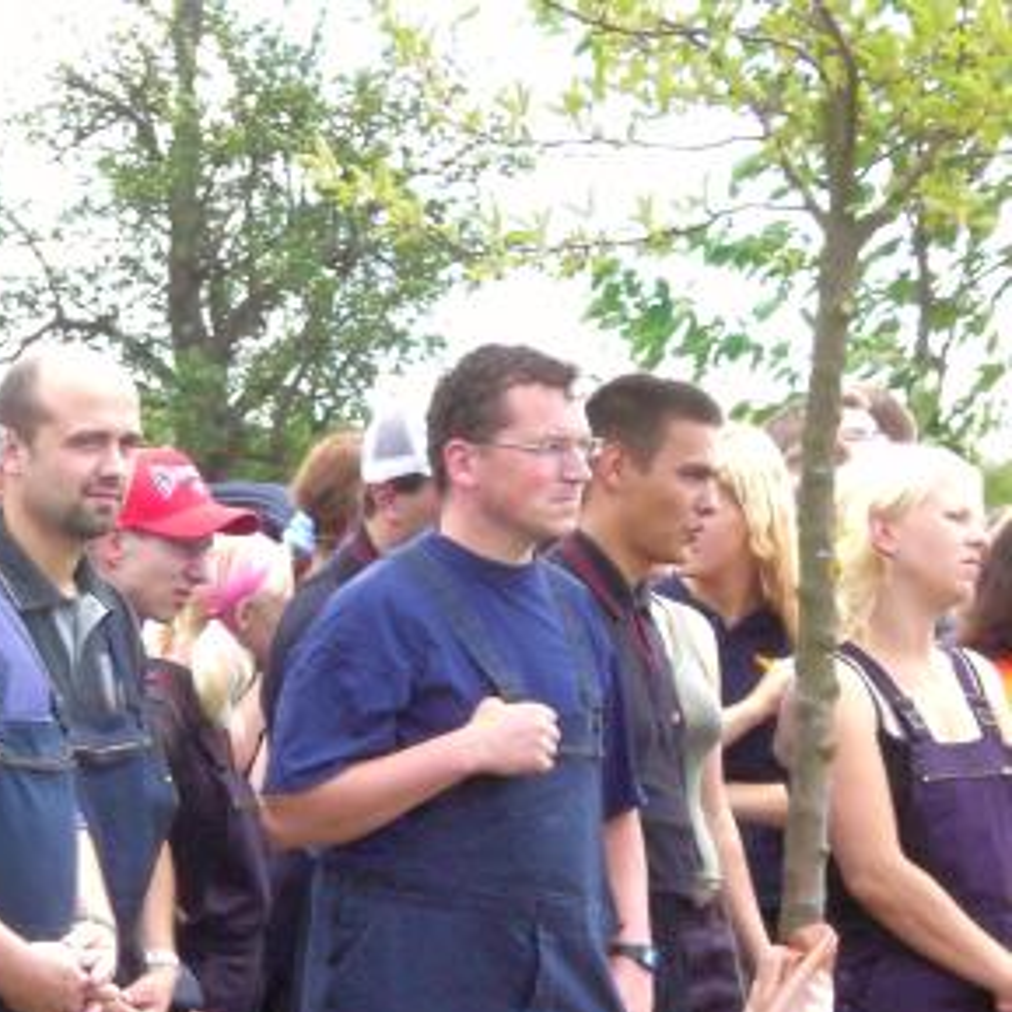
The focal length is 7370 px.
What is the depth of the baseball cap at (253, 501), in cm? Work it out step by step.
Opposite edges: (209, 482), (286, 530)
Physical span: about 15.3 cm
Span in pixels = sqrt((286 - 209)^2 + (530 - 482)^2) = 91 px
Depth = focal length * physical span / span in pixels = 7370 * 15.3 / 91 = 1239.1 cm
